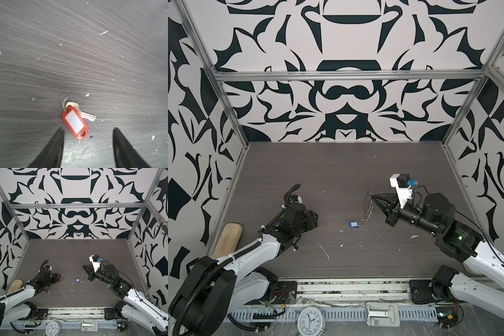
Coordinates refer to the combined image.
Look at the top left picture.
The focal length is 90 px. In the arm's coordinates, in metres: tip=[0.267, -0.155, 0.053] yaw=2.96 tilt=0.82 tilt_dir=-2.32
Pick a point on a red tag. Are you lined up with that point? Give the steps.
Red tag: at (75, 123)
Going straight down, the gripper lands at: (73, 126)
Error right in the picture ≈ 0.001 m
Error up in the picture ≈ 0.004 m
Picture right, in the arm's axes = (cos(yaw), sin(yaw)) = (cos(2.96), sin(2.96)) = (-0.984, 0.181)
Picture up, in the arm's axes = (-sin(yaw), cos(yaw)) = (-0.181, -0.984)
Move = error right × picture right + error up × picture up = 0.001 × (-0.984, 0.181) + 0.004 × (-0.181, -0.984) = (-0.002, -0.004) m
Goal = tip + move = (0.267, -0.155) + (-0.002, -0.004) = (0.265, -0.159) m
Length of the move = √((-0.002)² + (-0.004)²) = 0.004 m
Lined up (within 0.02 m)? 0.004 < 0.02, so yes
